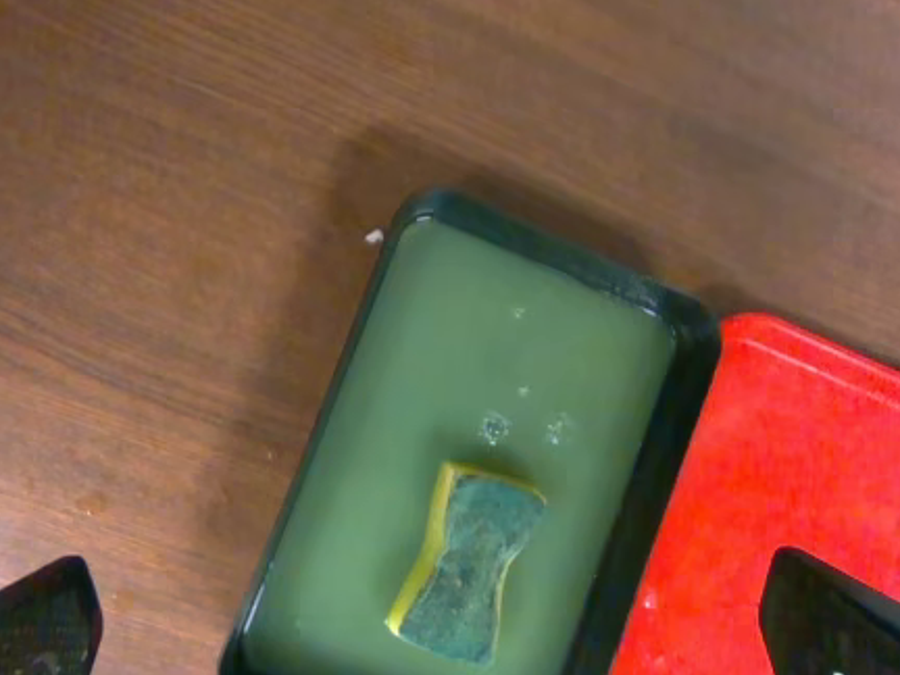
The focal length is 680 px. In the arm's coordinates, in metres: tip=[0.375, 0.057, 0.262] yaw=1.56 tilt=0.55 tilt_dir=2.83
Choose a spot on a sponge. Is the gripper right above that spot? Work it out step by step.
Sponge: pixel (486, 509)
Going straight down, the gripper lands at: (343, 445)
Error right in the image ~ 0.071 m
Error up in the image ~ -0.030 m
Image right, in the arm's axes = (cos(yaw), sin(yaw)) = (cos(1.56), sin(1.56)) = (0.011, 1.000)
Image up, in the arm's axes = (-sin(yaw), cos(yaw)) = (-1.000, 0.011)
Move = error right * image right + error up * image up = 0.071 * (0.011, 1.000) + (-0.030) * (-1.000, 0.011) = (0.031, 0.071) m
Goal = tip + move = (0.375, 0.057) + (0.031, 0.071) = (0.406, 0.128) m
Distance to move = sqrt(0.031**2 + 0.071**2) = 0.077 m
Lined up (within 0.02 m)? 0.077 >= 0.02, so no
